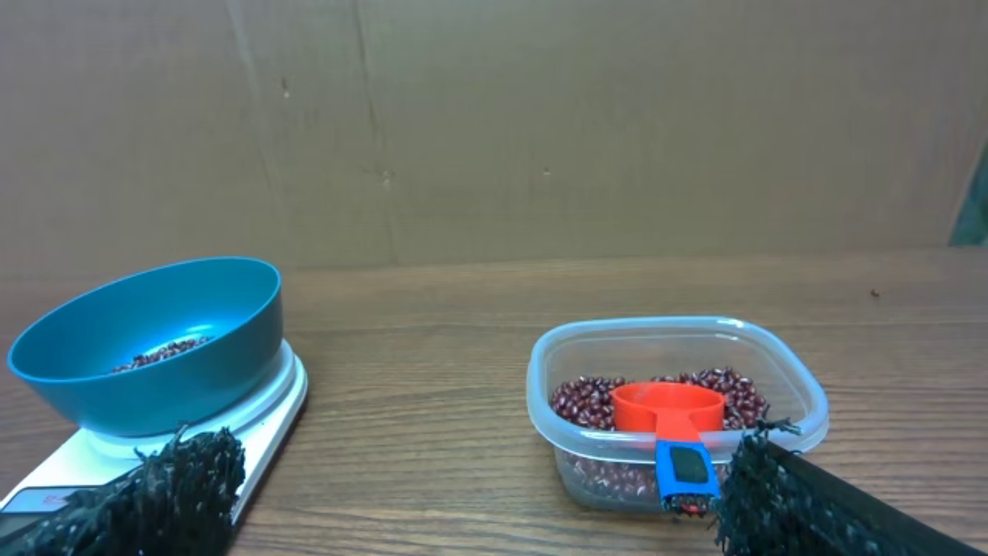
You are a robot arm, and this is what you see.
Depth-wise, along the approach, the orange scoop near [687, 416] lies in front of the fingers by 13 cm.
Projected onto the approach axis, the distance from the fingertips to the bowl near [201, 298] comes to 31 cm.
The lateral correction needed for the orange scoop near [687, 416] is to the right.
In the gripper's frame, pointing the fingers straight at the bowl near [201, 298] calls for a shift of 25 cm to the left and 12 cm down.
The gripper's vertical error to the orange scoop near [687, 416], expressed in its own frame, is 10 cm down.
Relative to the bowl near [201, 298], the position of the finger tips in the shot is lower.
